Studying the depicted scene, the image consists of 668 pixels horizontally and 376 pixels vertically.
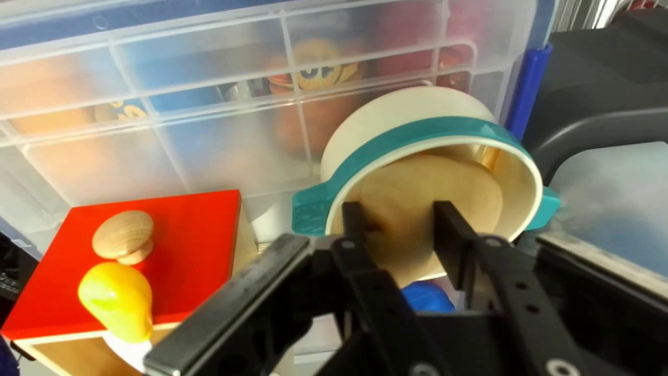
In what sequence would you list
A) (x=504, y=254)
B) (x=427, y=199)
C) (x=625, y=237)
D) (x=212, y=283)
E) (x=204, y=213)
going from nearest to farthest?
(x=504, y=254) → (x=427, y=199) → (x=212, y=283) → (x=204, y=213) → (x=625, y=237)

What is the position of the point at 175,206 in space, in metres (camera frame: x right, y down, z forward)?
(-0.102, 0.012, 0.249)

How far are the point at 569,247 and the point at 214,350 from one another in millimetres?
104

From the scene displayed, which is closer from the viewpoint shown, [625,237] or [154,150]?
[154,150]

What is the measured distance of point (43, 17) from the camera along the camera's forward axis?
183 mm

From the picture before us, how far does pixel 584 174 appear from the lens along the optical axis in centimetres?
33.6

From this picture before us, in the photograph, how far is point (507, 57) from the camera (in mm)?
223

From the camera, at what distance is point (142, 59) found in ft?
0.663

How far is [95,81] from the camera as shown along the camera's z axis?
0.207m

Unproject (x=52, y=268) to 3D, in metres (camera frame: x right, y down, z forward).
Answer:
(-0.161, 0.046, 0.221)

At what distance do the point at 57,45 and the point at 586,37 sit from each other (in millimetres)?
623

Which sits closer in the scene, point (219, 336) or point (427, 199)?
point (219, 336)

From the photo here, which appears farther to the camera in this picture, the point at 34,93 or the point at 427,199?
the point at 34,93

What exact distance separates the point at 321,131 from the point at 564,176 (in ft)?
0.795

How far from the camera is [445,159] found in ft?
0.556

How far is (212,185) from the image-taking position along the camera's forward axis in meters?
0.268

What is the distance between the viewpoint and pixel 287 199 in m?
0.282

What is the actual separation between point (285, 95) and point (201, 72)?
0.048 m

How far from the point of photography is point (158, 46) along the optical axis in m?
0.198

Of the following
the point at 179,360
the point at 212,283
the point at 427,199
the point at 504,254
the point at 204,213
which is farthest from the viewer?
the point at 204,213

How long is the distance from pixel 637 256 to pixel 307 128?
26.9 cm

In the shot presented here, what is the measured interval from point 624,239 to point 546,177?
82 mm

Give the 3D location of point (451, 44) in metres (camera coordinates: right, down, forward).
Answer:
(0.066, -0.080, 0.214)
